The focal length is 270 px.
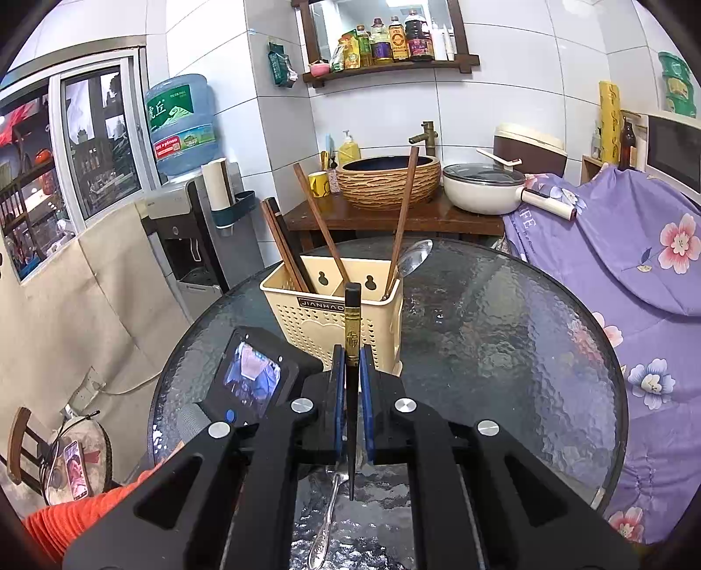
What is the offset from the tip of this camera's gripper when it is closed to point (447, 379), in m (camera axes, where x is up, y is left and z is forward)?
(-0.089, -0.126, 0.190)

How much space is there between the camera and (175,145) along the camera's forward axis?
2.307ft

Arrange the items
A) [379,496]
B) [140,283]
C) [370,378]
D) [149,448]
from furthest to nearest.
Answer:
1. [140,283]
2. [149,448]
3. [379,496]
4. [370,378]

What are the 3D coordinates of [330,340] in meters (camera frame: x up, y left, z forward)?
(-0.061, 0.020, 0.279)

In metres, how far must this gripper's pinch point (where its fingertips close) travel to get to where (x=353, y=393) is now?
0.019

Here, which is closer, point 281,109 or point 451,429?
point 451,429

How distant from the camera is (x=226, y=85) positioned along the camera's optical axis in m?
0.743

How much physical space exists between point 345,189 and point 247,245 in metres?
0.475

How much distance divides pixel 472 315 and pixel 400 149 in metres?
0.935

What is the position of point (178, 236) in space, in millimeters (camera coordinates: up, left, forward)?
(178, 650, 865)

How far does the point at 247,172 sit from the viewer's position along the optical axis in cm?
94.2

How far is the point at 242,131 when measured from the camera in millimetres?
843

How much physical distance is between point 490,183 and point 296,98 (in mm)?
881

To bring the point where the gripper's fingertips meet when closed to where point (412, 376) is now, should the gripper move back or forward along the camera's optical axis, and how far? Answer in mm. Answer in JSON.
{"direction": "forward", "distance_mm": 205}

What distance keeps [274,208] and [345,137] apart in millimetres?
1013

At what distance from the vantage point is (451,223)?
0.744m

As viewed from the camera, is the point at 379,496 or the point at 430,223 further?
the point at 430,223

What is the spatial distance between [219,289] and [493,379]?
3.101ft

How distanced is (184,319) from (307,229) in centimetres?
75.5

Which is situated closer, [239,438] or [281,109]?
[239,438]

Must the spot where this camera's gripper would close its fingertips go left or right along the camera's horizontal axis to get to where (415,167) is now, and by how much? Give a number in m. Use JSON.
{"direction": "right", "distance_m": 0.059}

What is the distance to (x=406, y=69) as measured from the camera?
2.814 feet

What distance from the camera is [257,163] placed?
90.9 cm

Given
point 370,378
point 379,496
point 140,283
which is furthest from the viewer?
point 140,283

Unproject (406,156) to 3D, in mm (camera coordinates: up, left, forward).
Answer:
(522, -235, 1016)

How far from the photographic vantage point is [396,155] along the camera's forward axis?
1105mm

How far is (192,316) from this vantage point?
3.719 ft
